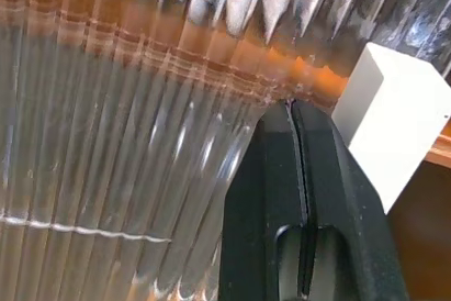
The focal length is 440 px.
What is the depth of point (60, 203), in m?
0.160
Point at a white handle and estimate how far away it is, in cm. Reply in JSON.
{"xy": [394, 123], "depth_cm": 9.5}
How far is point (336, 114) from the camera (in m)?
0.107
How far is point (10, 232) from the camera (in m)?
0.164
